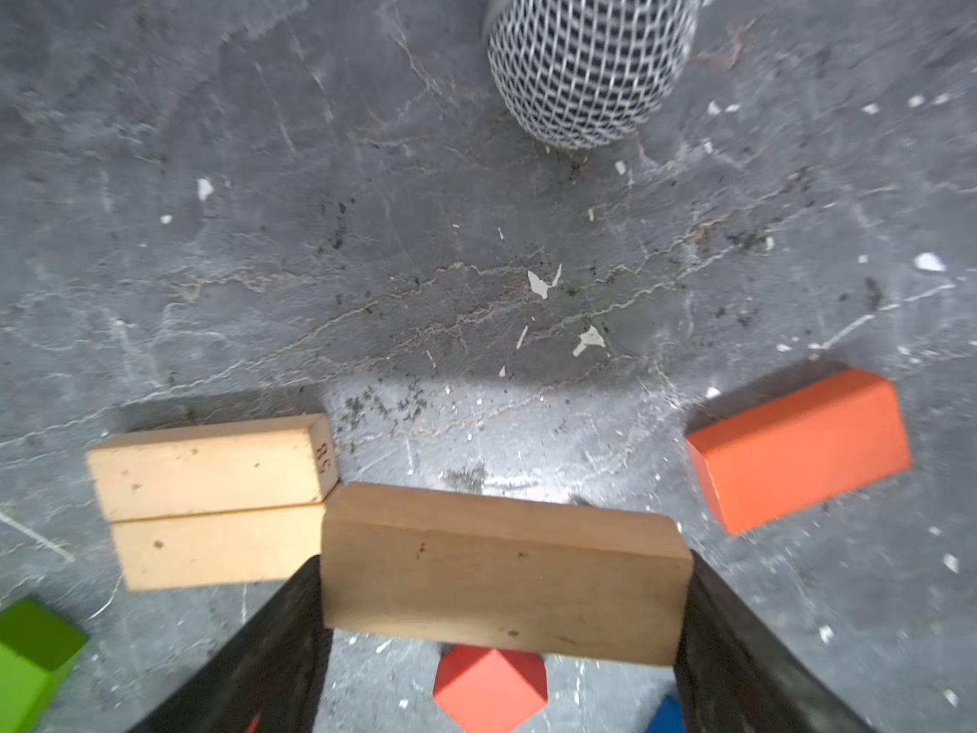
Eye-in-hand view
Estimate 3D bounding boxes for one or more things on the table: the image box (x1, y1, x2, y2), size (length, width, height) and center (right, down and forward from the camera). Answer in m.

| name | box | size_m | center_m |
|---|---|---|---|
| orange block | [688, 369, 912, 534] | [0.062, 0.032, 0.015] | [0.099, 0.024, 0.134] |

